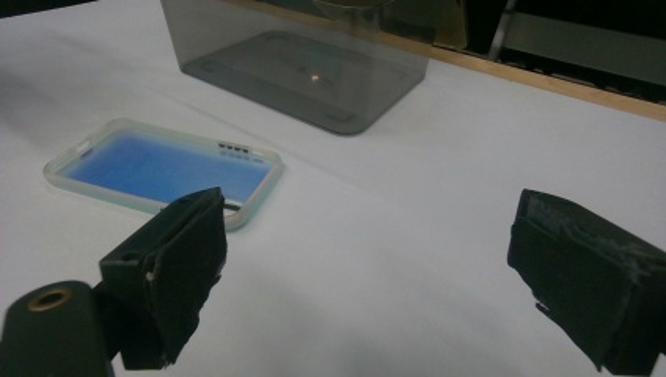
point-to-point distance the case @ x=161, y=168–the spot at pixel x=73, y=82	187 millimetres
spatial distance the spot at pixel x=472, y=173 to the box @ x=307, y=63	148 millimetres
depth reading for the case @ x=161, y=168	241 millimetres
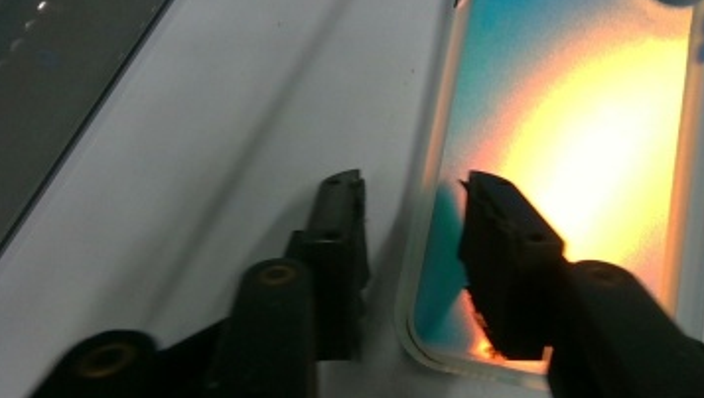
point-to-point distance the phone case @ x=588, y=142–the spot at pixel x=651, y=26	40 millimetres
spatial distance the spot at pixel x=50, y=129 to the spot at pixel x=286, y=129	60 millimetres
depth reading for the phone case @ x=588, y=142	113 millimetres
